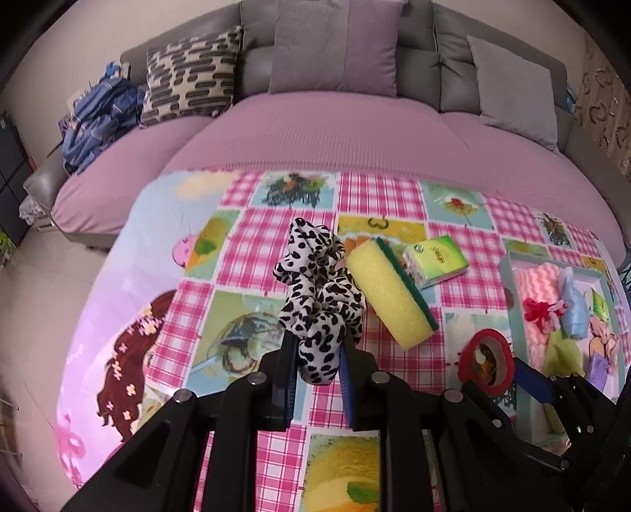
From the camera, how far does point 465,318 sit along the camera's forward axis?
220 millimetres

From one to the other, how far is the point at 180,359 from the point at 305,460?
0.508 feet

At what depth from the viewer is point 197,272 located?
0.26 m

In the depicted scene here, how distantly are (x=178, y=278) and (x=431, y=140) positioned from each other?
575 mm

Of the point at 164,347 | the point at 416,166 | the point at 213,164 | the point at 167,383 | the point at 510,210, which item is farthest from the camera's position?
the point at 213,164

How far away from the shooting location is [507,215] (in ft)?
0.98

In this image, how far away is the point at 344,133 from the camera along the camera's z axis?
460mm

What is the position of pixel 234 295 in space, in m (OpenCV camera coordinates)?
(-0.084, 0.026, 0.247)

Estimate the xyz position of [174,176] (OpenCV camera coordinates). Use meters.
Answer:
(-0.272, -0.184, 0.388)

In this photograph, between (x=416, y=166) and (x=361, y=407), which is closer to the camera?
(x=361, y=407)

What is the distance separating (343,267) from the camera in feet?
0.47

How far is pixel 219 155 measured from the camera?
44.5 cm

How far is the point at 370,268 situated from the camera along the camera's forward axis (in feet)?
0.47

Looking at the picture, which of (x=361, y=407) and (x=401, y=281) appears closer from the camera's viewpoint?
(x=361, y=407)

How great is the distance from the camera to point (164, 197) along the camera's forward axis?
352mm

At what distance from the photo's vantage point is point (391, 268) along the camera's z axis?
142 millimetres

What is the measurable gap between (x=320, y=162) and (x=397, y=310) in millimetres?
344

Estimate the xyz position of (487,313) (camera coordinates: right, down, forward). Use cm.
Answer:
(19.6, 4.8, 22.1)

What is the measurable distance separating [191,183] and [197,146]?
198 millimetres

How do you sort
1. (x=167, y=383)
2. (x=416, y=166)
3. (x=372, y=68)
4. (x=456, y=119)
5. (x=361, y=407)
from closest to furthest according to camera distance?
(x=361, y=407)
(x=167, y=383)
(x=416, y=166)
(x=372, y=68)
(x=456, y=119)

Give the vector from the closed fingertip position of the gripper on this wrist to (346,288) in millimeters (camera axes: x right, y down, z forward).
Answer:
(17, -26, -5)

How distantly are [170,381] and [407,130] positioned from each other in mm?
636

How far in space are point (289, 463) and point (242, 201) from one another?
1.071ft

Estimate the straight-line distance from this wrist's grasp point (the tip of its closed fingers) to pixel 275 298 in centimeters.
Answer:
12.1

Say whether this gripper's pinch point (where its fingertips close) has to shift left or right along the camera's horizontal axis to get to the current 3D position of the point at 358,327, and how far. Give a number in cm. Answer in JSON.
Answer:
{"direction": "right", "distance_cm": 2.3}

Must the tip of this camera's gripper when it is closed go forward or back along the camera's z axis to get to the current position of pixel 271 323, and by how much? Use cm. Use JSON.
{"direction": "forward", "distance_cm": 9.9}

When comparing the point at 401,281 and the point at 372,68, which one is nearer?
the point at 401,281
